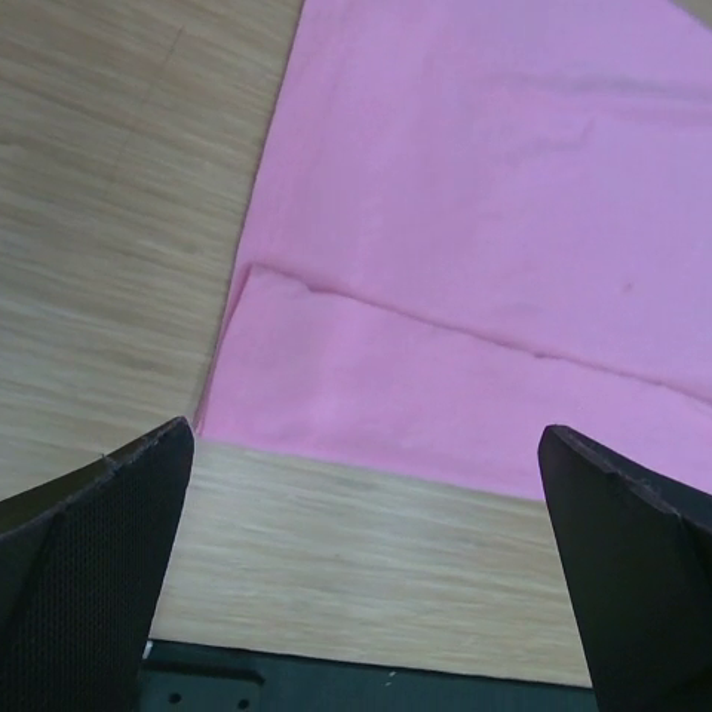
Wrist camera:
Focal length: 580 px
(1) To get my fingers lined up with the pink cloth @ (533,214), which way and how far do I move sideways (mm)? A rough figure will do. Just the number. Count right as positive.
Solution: 103
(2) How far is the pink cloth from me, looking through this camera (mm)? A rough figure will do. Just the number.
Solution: 379
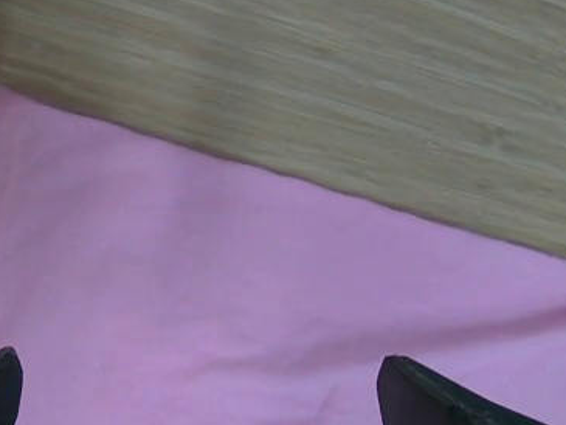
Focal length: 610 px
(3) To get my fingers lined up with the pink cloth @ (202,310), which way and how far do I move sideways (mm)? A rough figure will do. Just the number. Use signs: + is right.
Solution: -4
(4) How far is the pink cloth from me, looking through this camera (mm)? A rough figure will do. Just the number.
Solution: 309
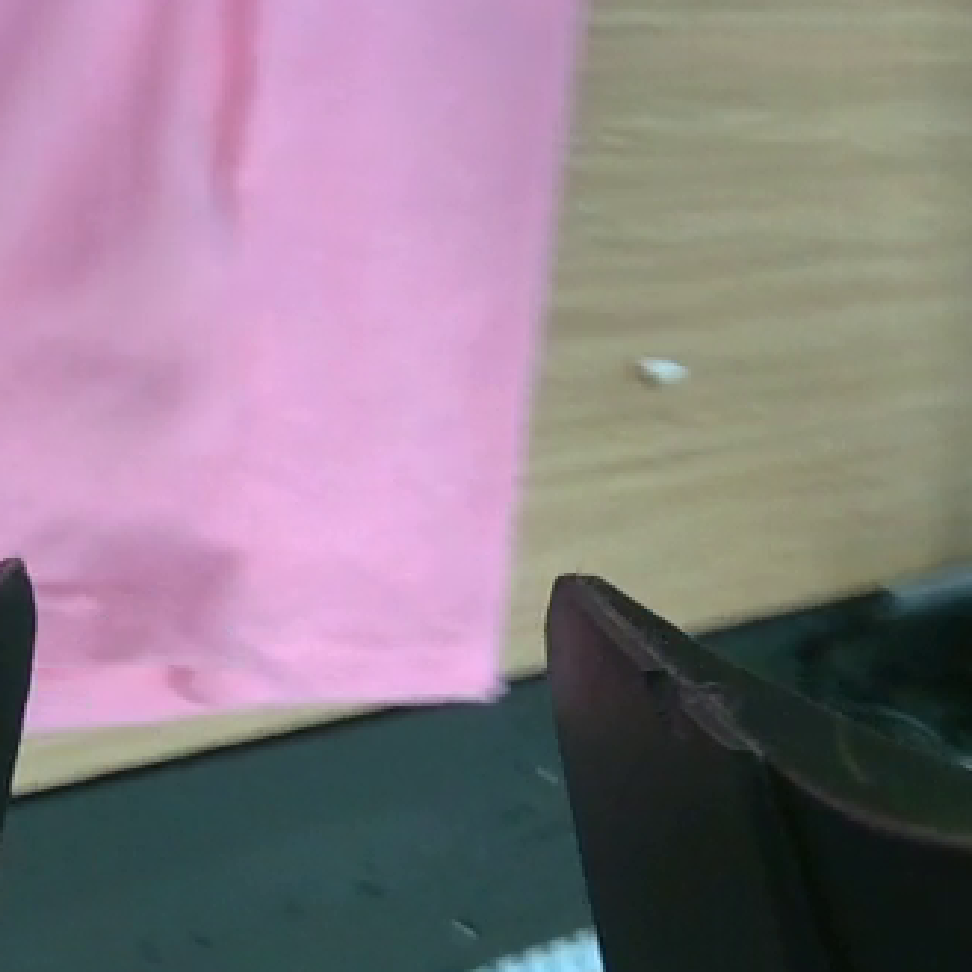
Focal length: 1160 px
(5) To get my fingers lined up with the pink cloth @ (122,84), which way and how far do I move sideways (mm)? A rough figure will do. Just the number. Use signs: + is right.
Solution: -44
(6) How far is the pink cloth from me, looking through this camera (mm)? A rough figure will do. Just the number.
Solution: 280
